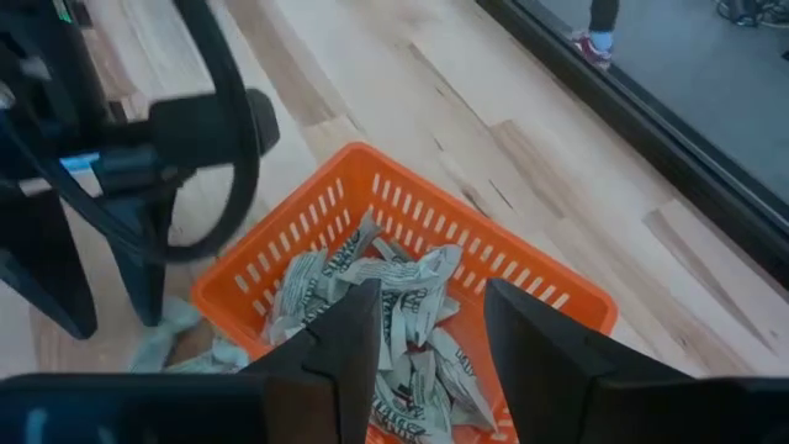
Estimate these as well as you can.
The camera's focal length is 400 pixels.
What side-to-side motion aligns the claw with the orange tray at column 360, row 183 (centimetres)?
3.0 left
